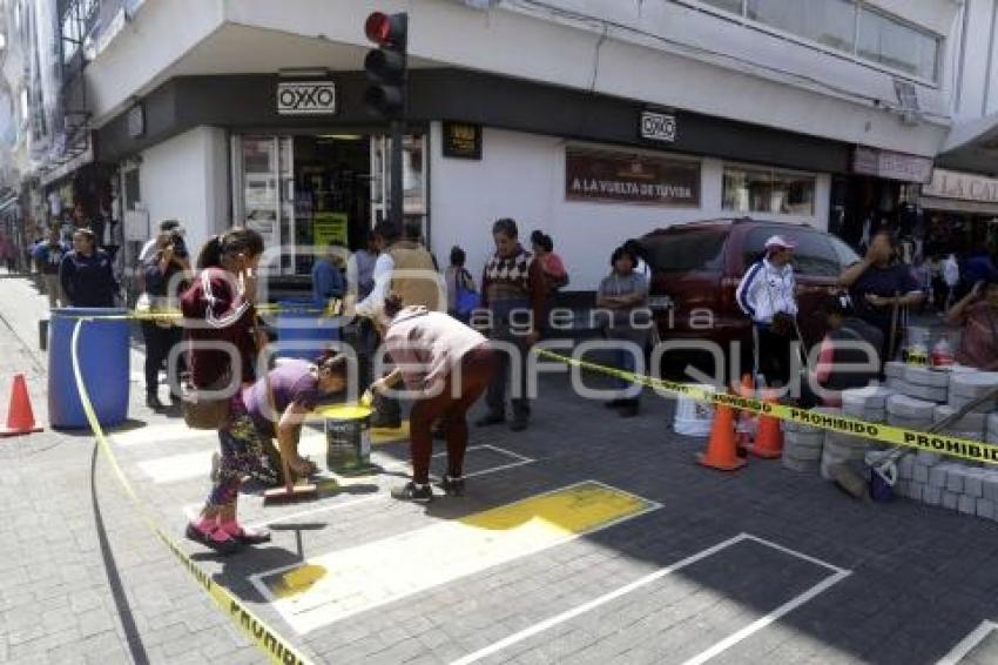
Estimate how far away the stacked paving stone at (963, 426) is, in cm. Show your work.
Endpoints: (935, 414), (986, 422)
True size: about 34.7 cm
Apparent size = sqrt((986 - 935)^2 + (422 - 414)^2) = 52 px
Focal length: about 760 px
Distance = focal length * true size / apparent size = 760 * 34.7 / 52 = 507.2 cm
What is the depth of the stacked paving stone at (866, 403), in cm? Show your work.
Endpoints: (842, 393), (891, 393)
True size: about 36.0 cm
Apparent size = 891 - 842 = 49 px
Distance = focal length * true size / apparent size = 760 * 36.0 / 49 = 558.4 cm
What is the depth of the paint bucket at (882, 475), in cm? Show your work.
Endpoints: (883, 450), (883, 501)
True size: about 34.4 cm
Apparent size = 501 - 450 = 51 px
Distance = focal length * true size / apparent size = 760 * 34.4 / 51 = 512.6 cm
